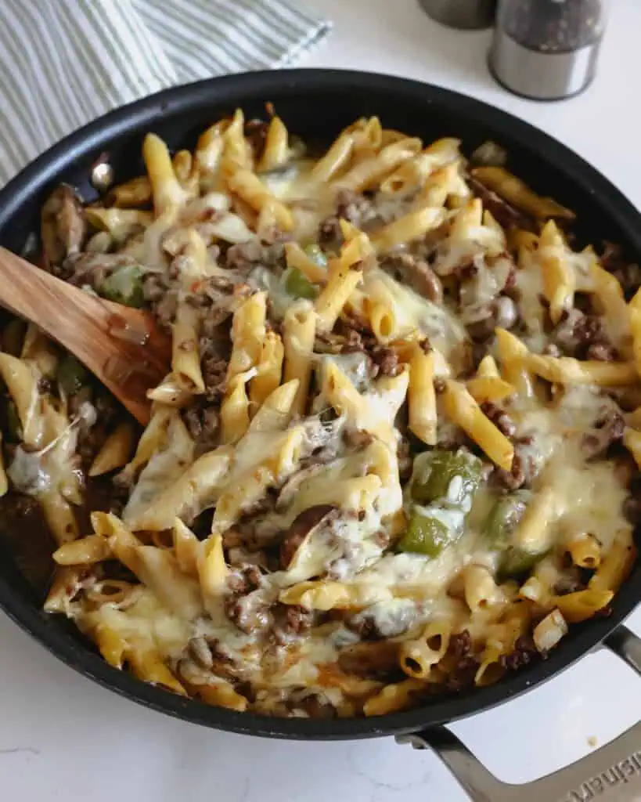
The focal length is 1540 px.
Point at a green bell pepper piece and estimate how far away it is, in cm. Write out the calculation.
Pixel: (444, 475)
Endpoints: (412, 481), (480, 471)
Span in the image = √((480 − 412)² + (481 − 471)²) = 69 px
Real span ≈ 2.7 cm
Distance = focal length × real span / span in the image = 1540 × 2.7 / 69 = 60.3 cm
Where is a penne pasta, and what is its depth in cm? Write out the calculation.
Pixel: (299, 352)
Endpoints: (298, 414), (300, 302)
Span in the image = √((300 − 298)² + (414 − 302)²) = 112 px
Real span ≈ 4.4 cm
Distance = focal length × real span / span in the image = 1540 × 4.4 / 112 = 60.5 cm
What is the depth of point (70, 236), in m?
0.659
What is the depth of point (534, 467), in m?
0.605
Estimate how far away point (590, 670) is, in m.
0.631
